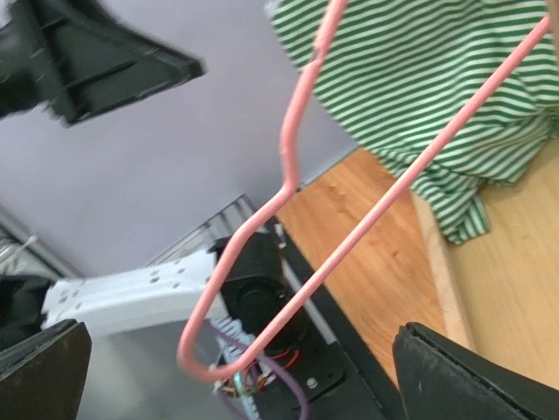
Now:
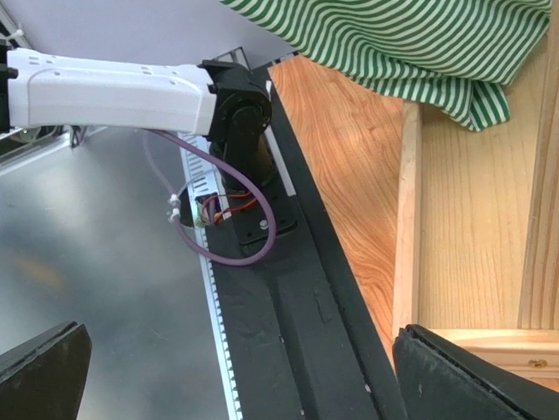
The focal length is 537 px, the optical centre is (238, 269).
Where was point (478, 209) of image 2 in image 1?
[534, 322]
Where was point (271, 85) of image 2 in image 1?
[282, 229]
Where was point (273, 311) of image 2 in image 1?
out of view
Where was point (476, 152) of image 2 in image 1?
[510, 259]
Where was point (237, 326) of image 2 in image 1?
out of view
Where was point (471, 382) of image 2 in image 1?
on the gripper
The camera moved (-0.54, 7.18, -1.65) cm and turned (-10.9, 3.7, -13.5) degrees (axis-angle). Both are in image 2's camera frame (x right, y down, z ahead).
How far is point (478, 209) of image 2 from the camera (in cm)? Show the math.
In image 1: (534, 322)
Lens distortion: small
With the camera's turn undone = (534, 322) rotated by (10.9, -3.7, 13.5) degrees = (480, 281)
Shift in y = 281 − 209 = 72 px
Pixels from centre = 281 − 269 = 12 px
Depth = (focal length × move down − pixels from centre × move ahead) / shift = (537 × 7.18 − 12 × (-1.65)) / 72 = (3855.66 − (-19.8)) / 72 = 3875.46 / 72 = 53.8 cm
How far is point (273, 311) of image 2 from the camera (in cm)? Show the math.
In image 1: out of view, so can't triangulate
Estimated depth ≈ 54.7 cm
